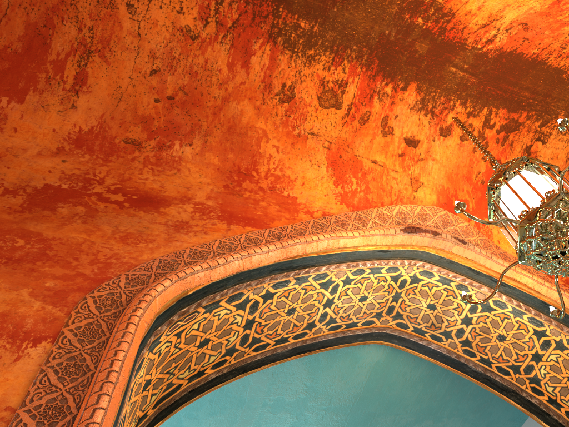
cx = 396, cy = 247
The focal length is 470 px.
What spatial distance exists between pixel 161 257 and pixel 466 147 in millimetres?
2793

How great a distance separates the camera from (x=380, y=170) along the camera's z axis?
159 inches

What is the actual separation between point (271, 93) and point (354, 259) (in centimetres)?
148

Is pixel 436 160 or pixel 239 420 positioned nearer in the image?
pixel 436 160

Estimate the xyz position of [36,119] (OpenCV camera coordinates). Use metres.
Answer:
(-2.36, -0.82, 3.06)

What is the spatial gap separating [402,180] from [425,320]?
1.28 meters

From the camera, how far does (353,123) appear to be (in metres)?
3.99

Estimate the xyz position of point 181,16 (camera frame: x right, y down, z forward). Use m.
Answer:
(-1.60, -1.66, 3.42)

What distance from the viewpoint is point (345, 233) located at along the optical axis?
11.2 feet

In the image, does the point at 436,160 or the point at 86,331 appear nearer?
the point at 86,331

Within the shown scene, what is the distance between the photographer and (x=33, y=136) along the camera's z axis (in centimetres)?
301

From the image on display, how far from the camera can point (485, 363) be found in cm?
437

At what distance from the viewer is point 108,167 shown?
3093 millimetres

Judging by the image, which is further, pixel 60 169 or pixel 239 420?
pixel 239 420

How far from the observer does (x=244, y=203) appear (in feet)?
11.1

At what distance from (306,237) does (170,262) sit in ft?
2.85

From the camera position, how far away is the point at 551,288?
394cm

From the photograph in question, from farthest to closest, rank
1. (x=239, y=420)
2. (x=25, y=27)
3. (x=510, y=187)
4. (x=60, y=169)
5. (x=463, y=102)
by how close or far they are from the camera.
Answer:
(x=239, y=420) → (x=463, y=102) → (x=25, y=27) → (x=60, y=169) → (x=510, y=187)

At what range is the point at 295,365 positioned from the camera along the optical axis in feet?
14.7

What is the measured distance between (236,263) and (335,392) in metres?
2.51

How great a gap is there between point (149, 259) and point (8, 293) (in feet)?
2.05

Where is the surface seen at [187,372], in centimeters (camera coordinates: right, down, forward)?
(-132, 79, 299)

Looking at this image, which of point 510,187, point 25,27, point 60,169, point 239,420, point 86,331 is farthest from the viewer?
point 239,420
